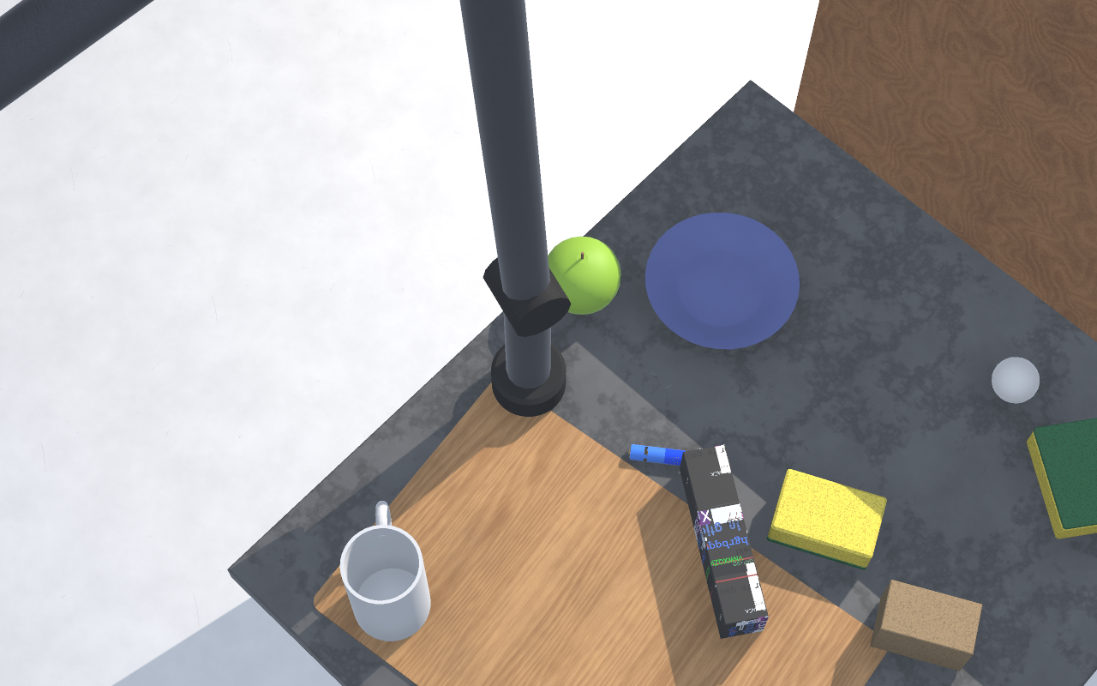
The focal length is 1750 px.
Distance of the box seen at (723,542) relative to the plate seen at (722,280)? roughly 0.28 metres
the depth at the plate seen at (722,280)? roughly 1.68 metres
How far is the battery seen at (656,454) from where the picture was taken? roughly 1.59 metres
What's the depth of the box seen at (723,542) in this frame? roughly 1.52 metres
If I drew a straight line from the battery seen at (656,454) to point (411,492), how long would it be? roughly 0.22 metres
Compute the norm of the vector from the ball seen at (1016,380) to point (1058,512). roughly 0.13 metres
So how far is point (292,499) from point (207,406)? roughly 0.18 metres
What depth would a depth sensor at the camera report for point (1058,512)? roughly 1.56 metres
